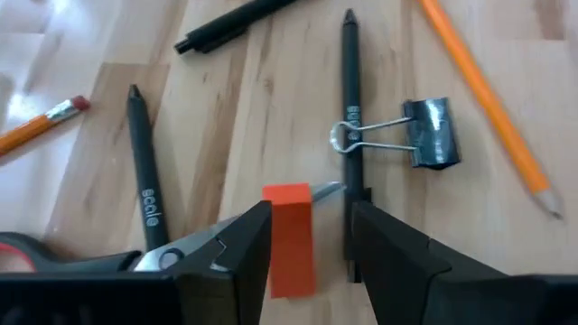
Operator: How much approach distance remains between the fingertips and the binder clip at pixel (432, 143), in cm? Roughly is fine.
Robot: 3 cm forward.
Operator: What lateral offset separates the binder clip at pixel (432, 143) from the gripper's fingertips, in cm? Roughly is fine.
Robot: Something like 5 cm right.
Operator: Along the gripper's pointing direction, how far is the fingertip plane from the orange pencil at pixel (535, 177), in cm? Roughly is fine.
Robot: 3 cm or so.
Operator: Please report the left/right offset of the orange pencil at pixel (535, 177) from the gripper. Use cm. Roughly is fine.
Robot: For the orange pencil at pixel (535, 177): 10 cm right.
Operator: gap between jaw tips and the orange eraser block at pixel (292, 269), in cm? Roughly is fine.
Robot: 3 cm.
